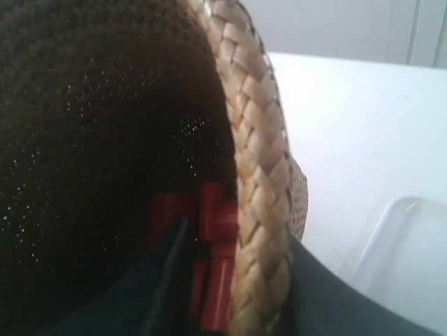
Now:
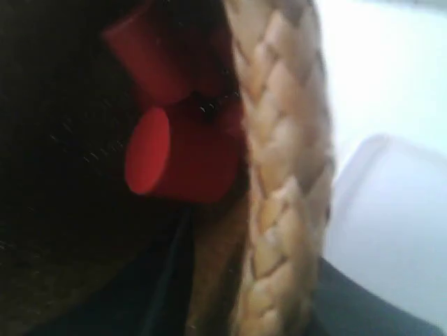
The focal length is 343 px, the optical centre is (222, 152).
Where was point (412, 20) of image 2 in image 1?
[427, 81]
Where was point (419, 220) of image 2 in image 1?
out of view
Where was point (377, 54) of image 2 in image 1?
[396, 114]
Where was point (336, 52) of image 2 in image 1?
[355, 114]
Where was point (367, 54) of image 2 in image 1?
[385, 115]
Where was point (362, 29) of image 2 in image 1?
[379, 92]
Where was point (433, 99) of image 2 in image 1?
out of view
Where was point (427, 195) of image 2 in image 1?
out of view
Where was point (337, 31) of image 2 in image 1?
[354, 95]
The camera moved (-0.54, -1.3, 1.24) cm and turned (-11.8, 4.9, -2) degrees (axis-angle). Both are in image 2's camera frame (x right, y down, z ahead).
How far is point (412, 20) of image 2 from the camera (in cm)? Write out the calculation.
In image 1: (427, 81)
Lens distortion: small
Corrected for the turn = (427, 81) rotated by (11.8, -4.9, 2) degrees = (404, 15)
Shift in x = 404 - 412 = -8 px, too small to triangulate
Estimated depth ≈ 49.7 cm
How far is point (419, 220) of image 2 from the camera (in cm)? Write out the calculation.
In image 1: out of view, so can't triangulate
Estimated depth ≈ 34.2 cm
